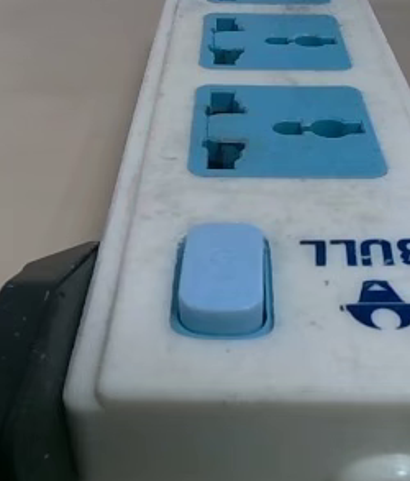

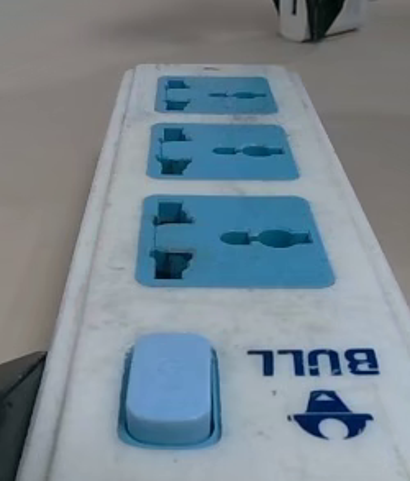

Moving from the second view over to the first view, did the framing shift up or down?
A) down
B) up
A) down
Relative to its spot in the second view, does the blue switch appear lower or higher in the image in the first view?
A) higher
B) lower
A) higher
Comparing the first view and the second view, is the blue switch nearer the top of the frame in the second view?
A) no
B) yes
A) no
